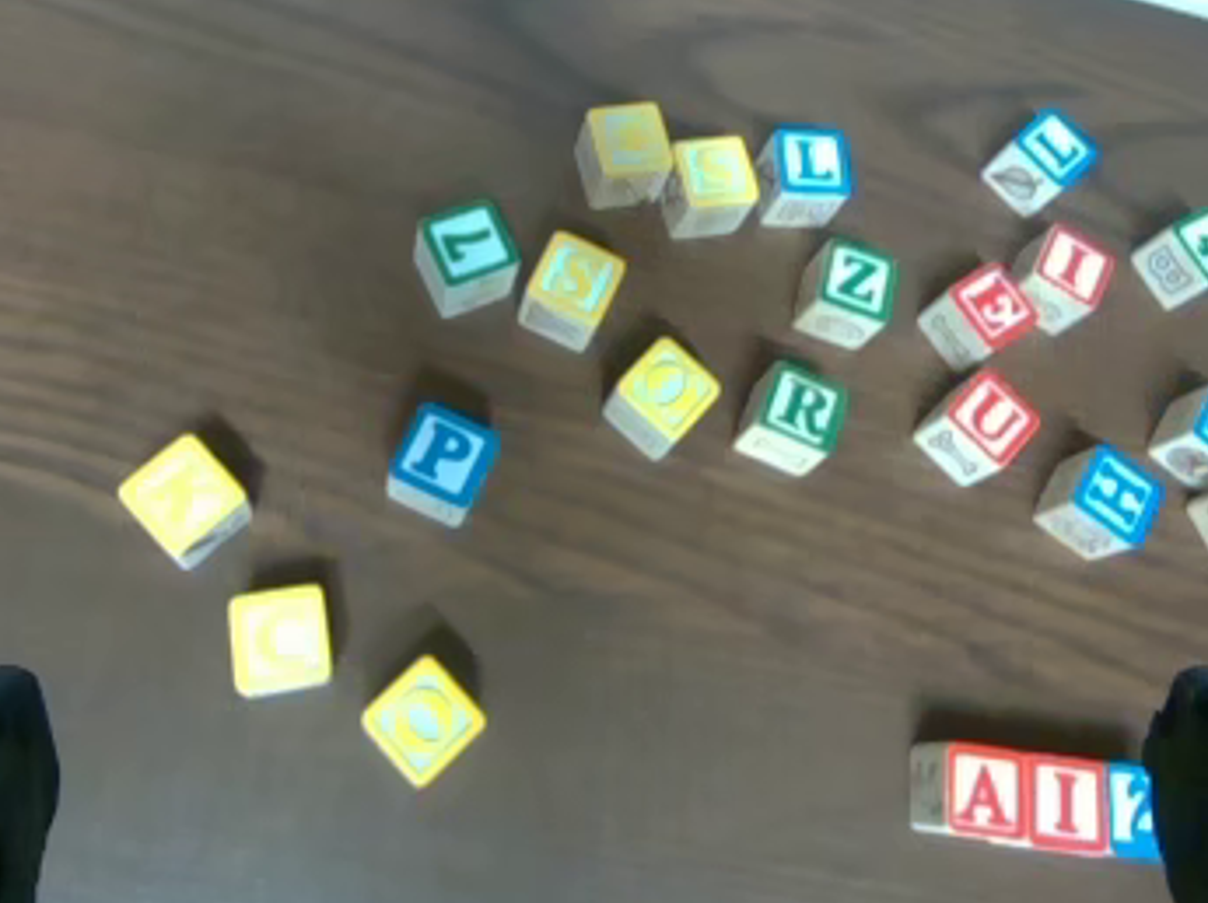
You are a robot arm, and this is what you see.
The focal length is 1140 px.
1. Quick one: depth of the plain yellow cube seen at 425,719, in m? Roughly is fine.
0.36 m.
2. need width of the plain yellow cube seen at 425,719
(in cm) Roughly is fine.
3 cm.
